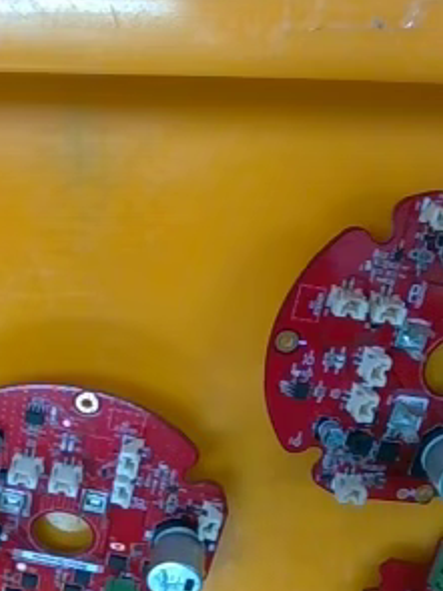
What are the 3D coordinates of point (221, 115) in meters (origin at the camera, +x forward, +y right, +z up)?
(0.202, 0.000, 0.045)

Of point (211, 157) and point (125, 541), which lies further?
point (125, 541)

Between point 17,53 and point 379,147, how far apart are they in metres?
0.101

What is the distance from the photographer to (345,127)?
0.667 feet

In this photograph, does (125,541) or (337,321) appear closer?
(337,321)

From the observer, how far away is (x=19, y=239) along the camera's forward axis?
21.3cm

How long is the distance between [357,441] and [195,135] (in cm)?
9.3

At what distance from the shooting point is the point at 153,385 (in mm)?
226

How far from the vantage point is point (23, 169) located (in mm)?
207

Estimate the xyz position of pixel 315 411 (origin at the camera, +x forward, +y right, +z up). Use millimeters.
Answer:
(214, 26, -32)

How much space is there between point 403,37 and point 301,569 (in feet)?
0.567

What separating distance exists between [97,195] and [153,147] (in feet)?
0.064

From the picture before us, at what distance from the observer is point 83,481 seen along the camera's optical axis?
22.6 cm

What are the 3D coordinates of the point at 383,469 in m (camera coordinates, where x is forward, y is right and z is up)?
(0.225, 0.047, -0.051)

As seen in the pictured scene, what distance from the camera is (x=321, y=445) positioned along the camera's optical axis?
0.719 feet

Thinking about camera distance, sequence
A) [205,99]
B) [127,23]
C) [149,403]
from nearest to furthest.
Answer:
[127,23]
[205,99]
[149,403]

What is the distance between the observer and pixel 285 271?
0.215 m

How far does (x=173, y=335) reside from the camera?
221mm

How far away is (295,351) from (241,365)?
0.022m

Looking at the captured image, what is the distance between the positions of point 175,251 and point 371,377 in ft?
0.204

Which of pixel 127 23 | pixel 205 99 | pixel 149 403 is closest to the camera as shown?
pixel 127 23

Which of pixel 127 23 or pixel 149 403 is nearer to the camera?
pixel 127 23

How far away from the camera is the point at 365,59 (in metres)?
0.137
